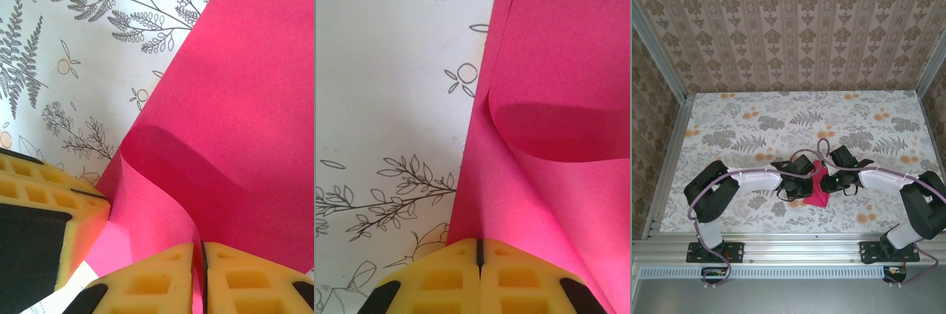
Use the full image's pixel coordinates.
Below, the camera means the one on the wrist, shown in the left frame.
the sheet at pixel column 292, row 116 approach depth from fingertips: 2.2 cm
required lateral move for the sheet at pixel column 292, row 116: right
